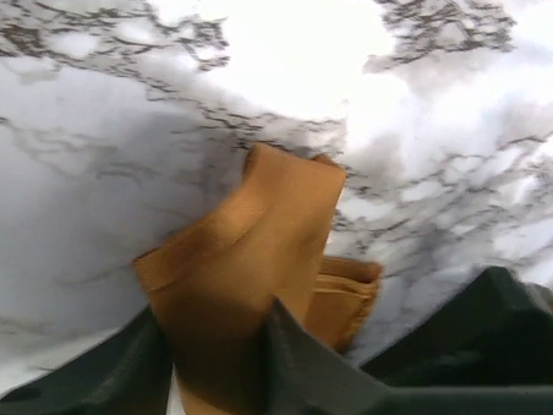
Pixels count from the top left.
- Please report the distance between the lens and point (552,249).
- approx. 12.5 inches
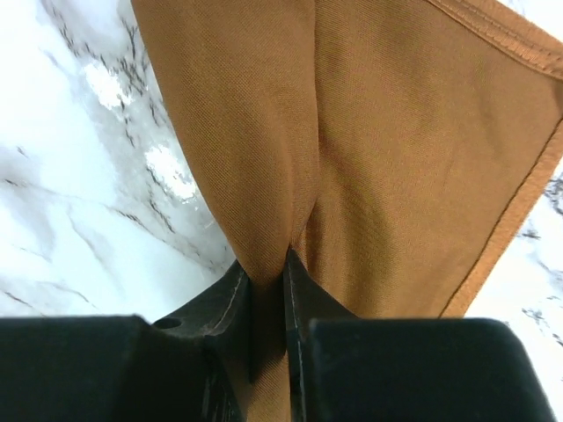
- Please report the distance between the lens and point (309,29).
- approx. 5.2 inches
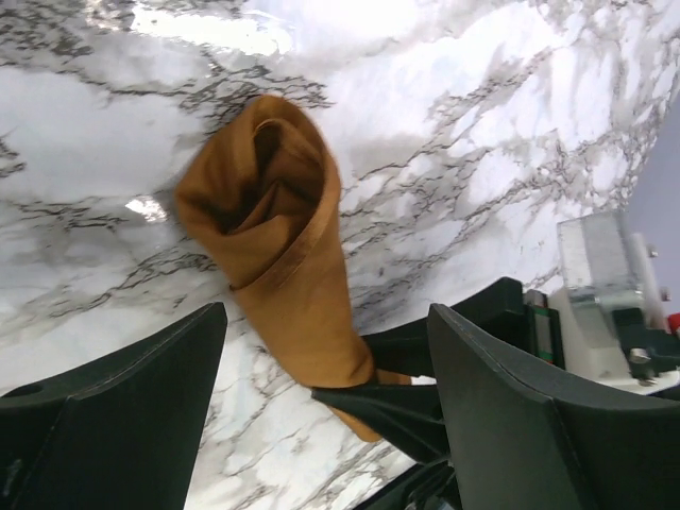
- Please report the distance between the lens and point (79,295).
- approx. 6.2 inches
